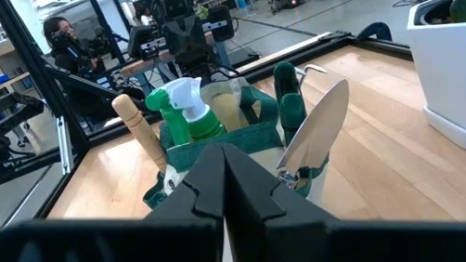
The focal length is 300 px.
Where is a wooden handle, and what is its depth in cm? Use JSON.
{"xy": [123, 106], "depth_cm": 26.5}
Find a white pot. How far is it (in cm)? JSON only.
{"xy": [451, 46], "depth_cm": 27.3}
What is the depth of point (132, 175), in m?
0.562
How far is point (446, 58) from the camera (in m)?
0.283
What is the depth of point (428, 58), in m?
0.301
